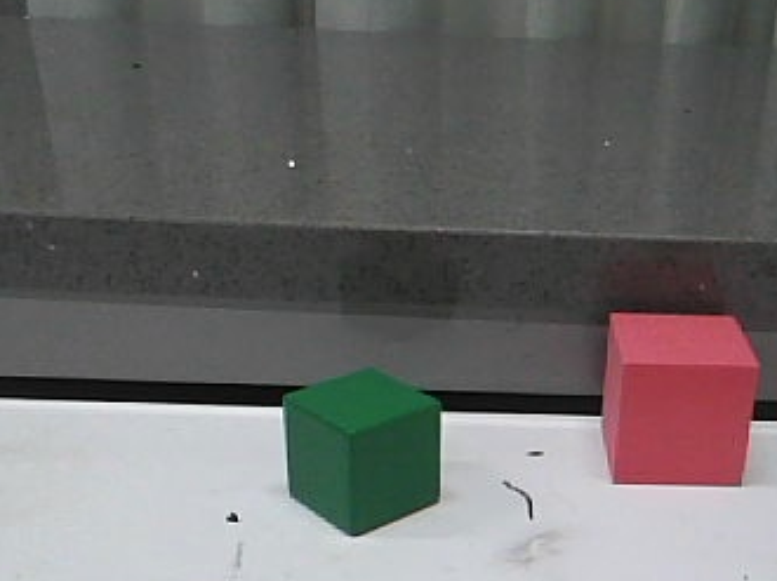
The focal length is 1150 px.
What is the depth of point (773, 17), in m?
1.14
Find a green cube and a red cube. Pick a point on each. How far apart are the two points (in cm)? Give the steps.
Green cube: pixel (359, 431), depth ~ 45.8 cm
Red cube: pixel (683, 372), depth ~ 49.7 cm
Gap across the image ~ 13.8 cm
Depth gap = 49.7 - 45.8 = 3.9 cm
Total distance = sqrt(gap across the image**2 + depth gap**2) = sqrt(13.8**2 + 3.9**2) = 14.3 cm
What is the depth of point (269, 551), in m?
0.47
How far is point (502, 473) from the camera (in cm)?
53.0
